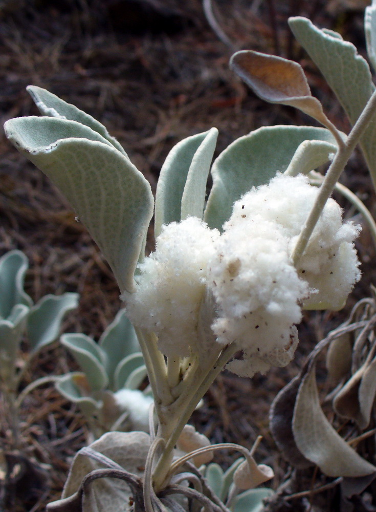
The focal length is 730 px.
the thick plant stem @ 187,411 camera depth	19.9 centimeters.
the curled leaf @ 277,81 z-depth	18.0 centimeters.
dist the curled leaf @ 277,81 to the silvery green leaf @ 92,186	5.3 centimeters.
lens-to-silvery green leaf @ 92,186 distance	18.4 centimeters.
the spot at pixel 283,325 depth estimate	16.9 centimeters.
